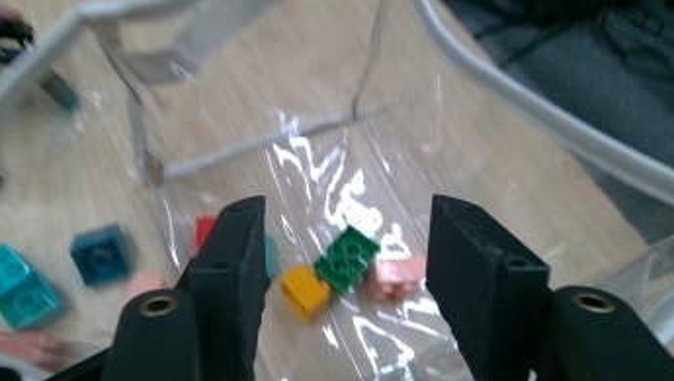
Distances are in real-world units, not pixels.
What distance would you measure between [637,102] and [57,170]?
1669mm

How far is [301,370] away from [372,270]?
8.6cm

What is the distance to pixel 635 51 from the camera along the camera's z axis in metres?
1.584

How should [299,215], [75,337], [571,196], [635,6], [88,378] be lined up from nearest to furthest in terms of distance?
[88,378] < [75,337] < [299,215] < [571,196] < [635,6]

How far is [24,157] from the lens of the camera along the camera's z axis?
1.111ft

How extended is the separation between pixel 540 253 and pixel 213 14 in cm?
31.5

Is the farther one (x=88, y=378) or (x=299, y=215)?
(x=299, y=215)

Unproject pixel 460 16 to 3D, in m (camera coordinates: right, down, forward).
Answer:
(0.433, -0.615, 1.540)

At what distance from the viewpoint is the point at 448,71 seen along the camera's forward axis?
46.2 cm

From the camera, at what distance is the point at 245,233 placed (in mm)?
83

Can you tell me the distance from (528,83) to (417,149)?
1199mm

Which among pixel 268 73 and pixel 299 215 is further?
pixel 268 73

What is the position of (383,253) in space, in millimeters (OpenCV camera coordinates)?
(37, 51, 345)

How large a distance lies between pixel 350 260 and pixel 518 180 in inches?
7.53

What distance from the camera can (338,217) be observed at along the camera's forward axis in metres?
0.354

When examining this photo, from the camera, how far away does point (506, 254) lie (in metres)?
0.075

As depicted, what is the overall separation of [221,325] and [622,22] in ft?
6.662

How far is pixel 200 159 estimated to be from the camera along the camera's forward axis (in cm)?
35.8

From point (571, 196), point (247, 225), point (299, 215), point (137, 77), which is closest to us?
point (247, 225)

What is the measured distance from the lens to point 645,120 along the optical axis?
141.5 cm

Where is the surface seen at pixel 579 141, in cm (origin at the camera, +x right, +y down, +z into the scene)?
(8.5, -1.7, 15.5)

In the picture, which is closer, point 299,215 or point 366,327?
point 366,327

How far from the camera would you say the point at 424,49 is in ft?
1.556
